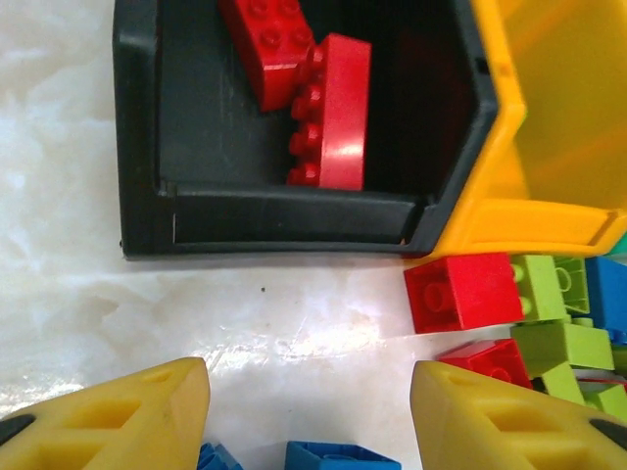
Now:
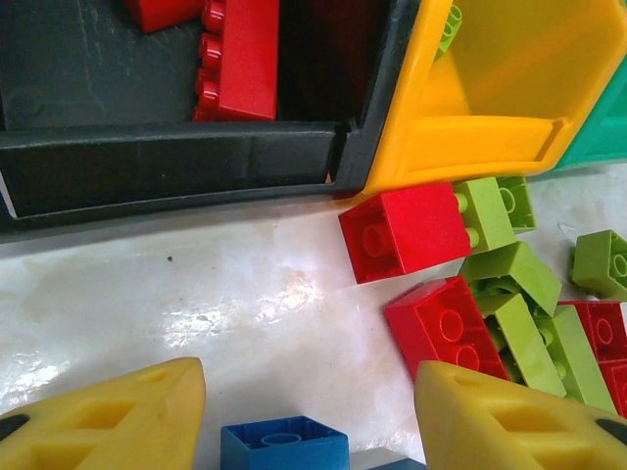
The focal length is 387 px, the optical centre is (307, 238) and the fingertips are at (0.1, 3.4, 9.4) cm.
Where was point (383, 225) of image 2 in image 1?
[445, 284]
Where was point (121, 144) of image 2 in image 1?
[257, 199]
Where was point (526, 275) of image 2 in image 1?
[575, 348]
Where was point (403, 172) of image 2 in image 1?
[467, 242]
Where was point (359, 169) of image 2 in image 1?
[430, 236]
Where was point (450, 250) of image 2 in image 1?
[503, 313]
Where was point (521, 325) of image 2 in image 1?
[567, 391]
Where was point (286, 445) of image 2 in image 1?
[346, 461]
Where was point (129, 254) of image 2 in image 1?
[233, 281]
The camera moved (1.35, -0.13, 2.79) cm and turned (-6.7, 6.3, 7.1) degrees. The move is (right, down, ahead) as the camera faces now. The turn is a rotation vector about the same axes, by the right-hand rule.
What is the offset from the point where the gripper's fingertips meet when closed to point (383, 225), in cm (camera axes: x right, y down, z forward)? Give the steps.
Match in image 1: (445, 284)
Lens distortion: small
Corrected for the turn = (445, 284) rotated by (6.7, -6.3, -7.1) degrees = (400, 224)
Shift in x = 400 − 383 = 17 px
Pixels from centre = 400 − 307 = 93 px
Depth = (focal length × move right − pixels from centre × move ahead) / shift = (387 × 1.35 − 93 × 2.79) / 17 = (522.45 − 259.47) / 17 = 262.98 / 17 = 15.5 cm
Right of the camera = (x − centre x) × depth / focal length = (383 − 307) × 15.5 / 387 = 3.0 cm
Down from the camera = (y − centre y) × depth / focal length = (225 − 238) × 15.5 / 387 = -0.5 cm
From the fingertips = (right, down, depth) − fingertips = (3.0, -0.5, 15.5) − (0.1, 3.4, 9.4) = (2.9, -3.9, 6.1) cm
Is that point where the fingertips would close? no
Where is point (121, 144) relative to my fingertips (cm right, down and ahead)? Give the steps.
Match in image 1: (257, 199)
Lens distortion: small
Corrected for the turn = (257, 199) rotated by (6.7, -6.3, -7.1) degrees = (204, 161)
Shift in x = 204 − 121 = 83 px
Pixels from centre = 204 − 307 = -103 px
Depth = (focal length × move right − pixels from centre × move ahead) / shift = (387 × 1.35 − (-103) × 2.79) / 83 = (522.45 − (-287.37)) / 83 = 809.82 / 83 = 9.8 cm
Right of the camera = (x − centre x) × depth / focal length = (121 − 307) × 9.8 / 387 = -4.7 cm
Down from the camera = (y − centre y) × depth / focal length = (144 − 238) × 9.8 / 387 = -2.4 cm
From the fingertips = (right, down, depth) − fingertips = (-4.7, -2.4, 9.8) − (0.1, 3.4, 9.4) = (-4.8, -5.8, 0.4) cm
Is that point where the fingertips would close? no
